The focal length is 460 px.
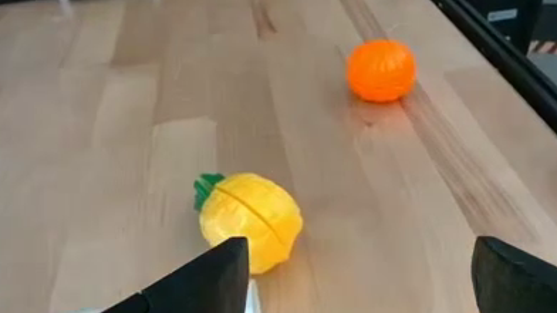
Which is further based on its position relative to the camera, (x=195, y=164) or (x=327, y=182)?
(x=195, y=164)

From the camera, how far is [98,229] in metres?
0.287

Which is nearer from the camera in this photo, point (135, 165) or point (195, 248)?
point (195, 248)

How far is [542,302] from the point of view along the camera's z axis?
0.072 m

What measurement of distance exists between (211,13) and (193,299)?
47.5 cm

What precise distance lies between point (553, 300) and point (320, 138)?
0.265m

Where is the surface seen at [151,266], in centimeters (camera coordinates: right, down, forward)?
(-7.1, 6.2, 26.1)

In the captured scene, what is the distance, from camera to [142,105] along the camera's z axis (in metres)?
0.389

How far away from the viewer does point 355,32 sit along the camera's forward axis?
0.453 metres

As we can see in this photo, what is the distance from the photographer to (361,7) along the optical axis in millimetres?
494

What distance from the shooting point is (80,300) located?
0.249 meters

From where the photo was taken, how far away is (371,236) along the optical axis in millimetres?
258

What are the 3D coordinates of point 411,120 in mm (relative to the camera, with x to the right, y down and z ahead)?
(99, -27, 336)

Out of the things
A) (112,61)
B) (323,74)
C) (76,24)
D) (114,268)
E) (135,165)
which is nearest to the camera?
(114,268)

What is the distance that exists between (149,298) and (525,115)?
32.6 cm

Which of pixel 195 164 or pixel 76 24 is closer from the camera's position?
pixel 195 164

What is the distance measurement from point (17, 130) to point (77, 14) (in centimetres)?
21.8

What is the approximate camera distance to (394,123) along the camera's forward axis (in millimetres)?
337

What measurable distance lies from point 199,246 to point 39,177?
0.143 metres

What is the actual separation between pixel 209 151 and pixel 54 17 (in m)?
0.332

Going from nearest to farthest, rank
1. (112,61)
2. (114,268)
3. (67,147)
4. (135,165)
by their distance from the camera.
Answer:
1. (114,268)
2. (135,165)
3. (67,147)
4. (112,61)

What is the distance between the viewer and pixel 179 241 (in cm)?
27.2

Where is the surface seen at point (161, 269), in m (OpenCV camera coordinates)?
(-0.065, 0.063, 0.258)
